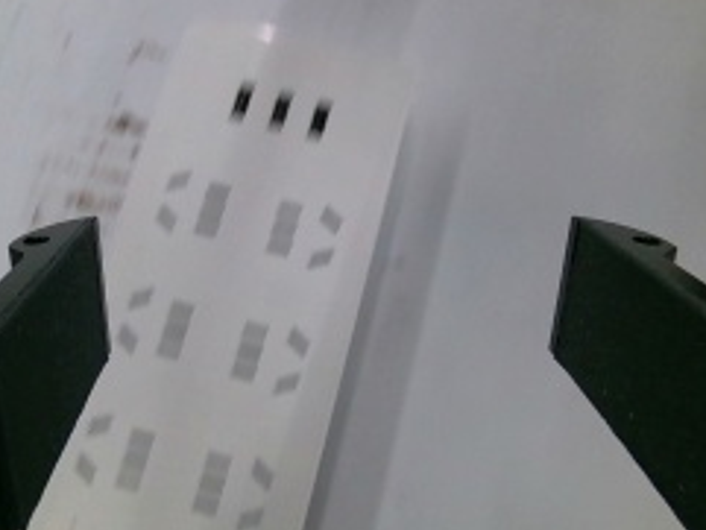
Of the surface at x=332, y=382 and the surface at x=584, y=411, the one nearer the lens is the surface at x=332, y=382.
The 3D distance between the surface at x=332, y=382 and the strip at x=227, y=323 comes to 39 mm.
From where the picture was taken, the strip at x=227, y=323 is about 204 mm away.
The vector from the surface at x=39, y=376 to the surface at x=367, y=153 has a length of 158 mm.
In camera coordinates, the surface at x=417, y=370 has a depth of 234 mm.
